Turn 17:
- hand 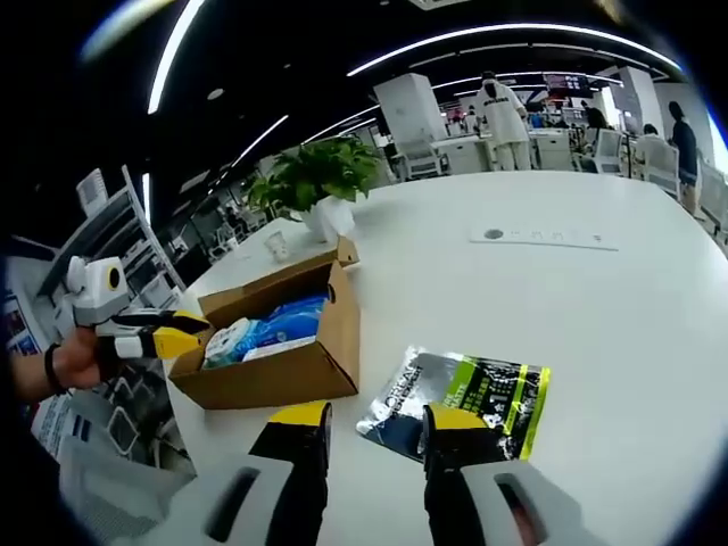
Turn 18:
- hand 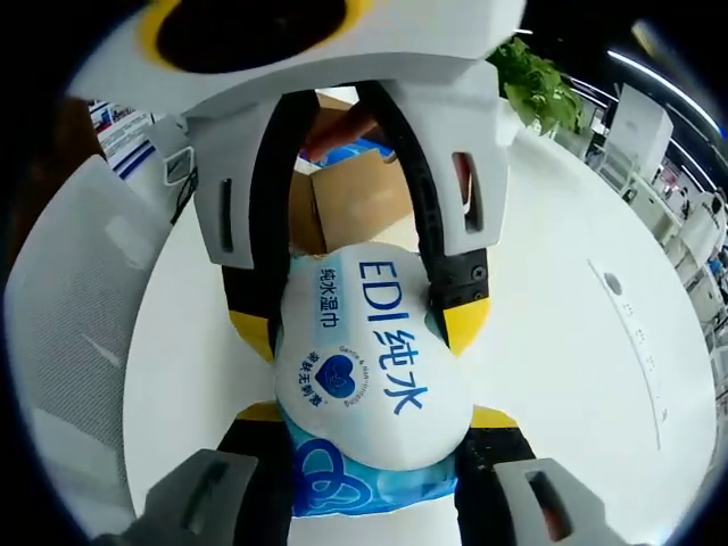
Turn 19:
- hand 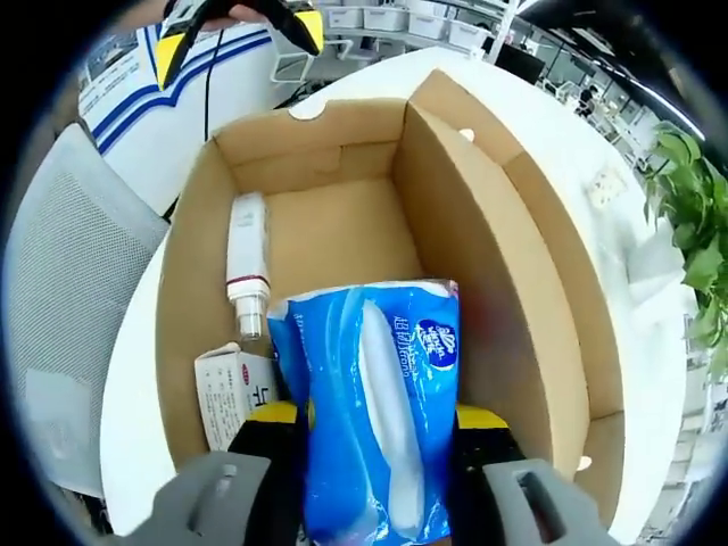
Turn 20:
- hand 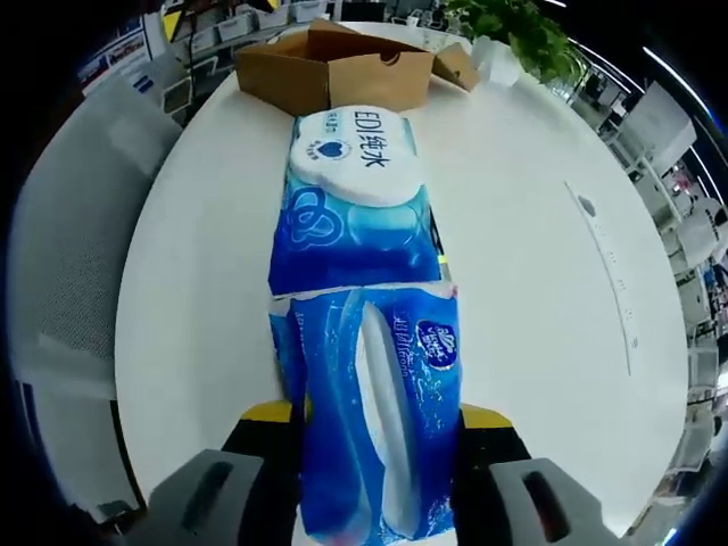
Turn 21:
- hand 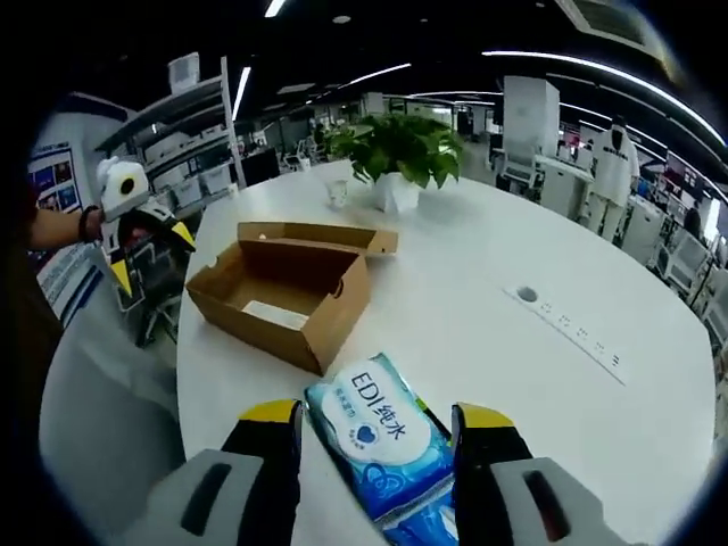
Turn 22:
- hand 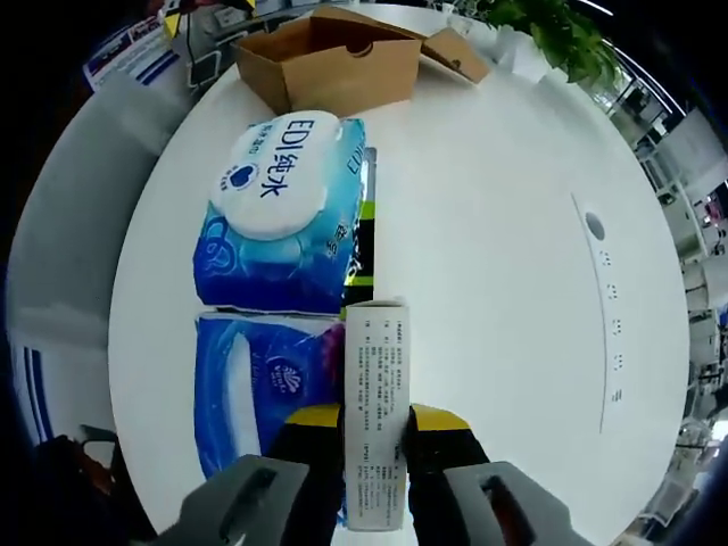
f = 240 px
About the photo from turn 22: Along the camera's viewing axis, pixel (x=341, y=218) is 13.2 centimetres out.
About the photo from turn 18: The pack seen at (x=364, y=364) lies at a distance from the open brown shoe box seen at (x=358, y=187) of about 13.4 centimetres.
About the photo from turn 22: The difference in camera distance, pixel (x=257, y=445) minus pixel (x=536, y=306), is -8.7 centimetres.
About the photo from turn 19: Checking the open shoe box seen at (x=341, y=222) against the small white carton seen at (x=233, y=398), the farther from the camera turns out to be the open shoe box.
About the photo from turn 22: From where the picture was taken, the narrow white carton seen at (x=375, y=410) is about 9.0 centimetres away.
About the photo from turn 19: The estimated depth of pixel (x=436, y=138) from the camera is 12.2 centimetres.
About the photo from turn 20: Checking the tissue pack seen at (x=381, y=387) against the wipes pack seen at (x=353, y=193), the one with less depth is the tissue pack.
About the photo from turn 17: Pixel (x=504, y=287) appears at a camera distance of 29.3 centimetres.
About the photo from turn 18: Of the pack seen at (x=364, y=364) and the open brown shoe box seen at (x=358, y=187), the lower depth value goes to the pack.
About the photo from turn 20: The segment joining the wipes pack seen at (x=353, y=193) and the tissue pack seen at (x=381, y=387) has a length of 8.4 centimetres.
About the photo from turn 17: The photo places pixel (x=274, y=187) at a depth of 56.7 centimetres.
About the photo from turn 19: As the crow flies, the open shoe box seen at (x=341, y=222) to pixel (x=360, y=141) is 7.0 centimetres.
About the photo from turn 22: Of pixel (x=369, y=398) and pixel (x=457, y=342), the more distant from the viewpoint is pixel (x=457, y=342).
